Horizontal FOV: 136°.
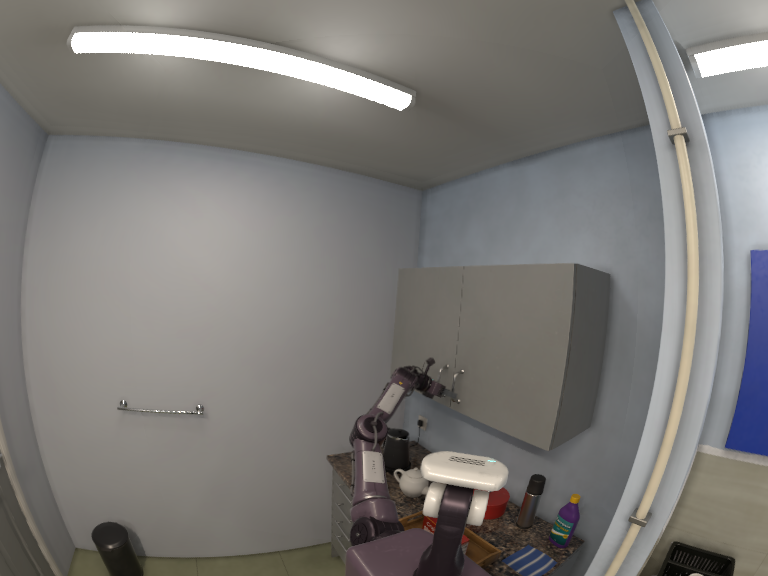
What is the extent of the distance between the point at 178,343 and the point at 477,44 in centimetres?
180.2

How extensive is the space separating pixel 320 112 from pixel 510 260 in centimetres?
108.8

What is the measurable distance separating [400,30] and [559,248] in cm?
103.6

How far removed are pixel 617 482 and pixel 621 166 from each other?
4.000 ft

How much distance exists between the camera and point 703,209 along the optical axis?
0.35m

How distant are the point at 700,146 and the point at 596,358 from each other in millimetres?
838

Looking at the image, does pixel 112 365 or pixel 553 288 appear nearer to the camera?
pixel 553 288

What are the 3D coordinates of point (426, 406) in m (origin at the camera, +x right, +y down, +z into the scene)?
(0.268, 0.746, 1.932)

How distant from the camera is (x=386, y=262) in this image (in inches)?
79.89

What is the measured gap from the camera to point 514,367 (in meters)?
1.02

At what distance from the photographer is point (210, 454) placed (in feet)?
4.90

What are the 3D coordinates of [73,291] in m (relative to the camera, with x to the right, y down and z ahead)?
(-1.600, 0.018, 1.119)

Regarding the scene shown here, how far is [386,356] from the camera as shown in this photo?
80.68 inches

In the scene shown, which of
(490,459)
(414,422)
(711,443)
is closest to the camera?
(490,459)

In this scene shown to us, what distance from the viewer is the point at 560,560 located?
792 mm

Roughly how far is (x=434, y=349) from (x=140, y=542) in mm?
2270

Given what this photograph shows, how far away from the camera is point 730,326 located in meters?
0.59

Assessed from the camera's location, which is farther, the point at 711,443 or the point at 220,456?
the point at 220,456

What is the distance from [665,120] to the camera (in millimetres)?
391

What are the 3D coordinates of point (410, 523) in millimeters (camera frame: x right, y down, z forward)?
(111, 984, 1100)

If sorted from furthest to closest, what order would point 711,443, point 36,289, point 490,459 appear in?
point 36,289 → point 711,443 → point 490,459

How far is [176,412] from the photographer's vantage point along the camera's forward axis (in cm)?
135.1

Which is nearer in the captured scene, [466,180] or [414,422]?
[466,180]
